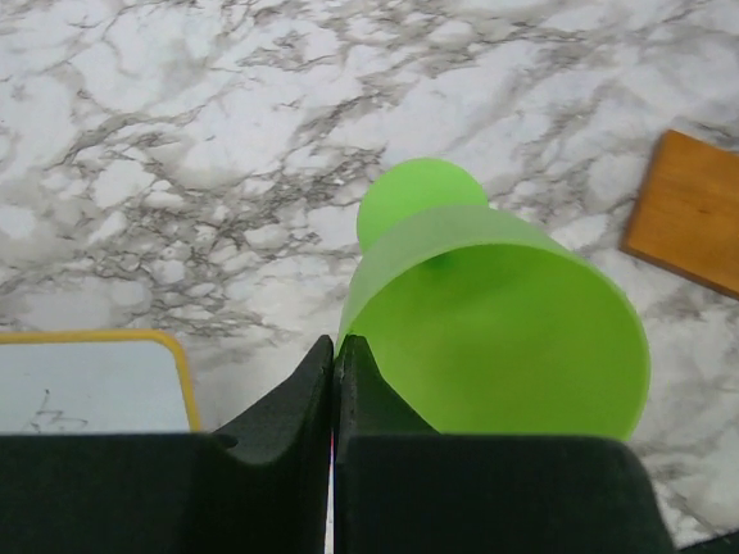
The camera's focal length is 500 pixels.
| pixel [381, 37] depth (from camera) (meters) | 0.487 |
| pixel [299, 549] vs pixel [41, 267] nearer | pixel [299, 549] |
| viewer distance to pixel [683, 173] (meters) | 0.457 |
| estimated 3D distance, pixel [299, 549] to pixel [683, 173] (meters) | 0.506 |
| pixel [729, 158] depth from viewpoint (meters) | 0.460 |
| pixel [722, 414] to pixel [729, 158] straight line (meters) | 0.233 |
| Euclidean distance pixel [41, 267] to pixel [381, 37] (meters) | 0.382 |
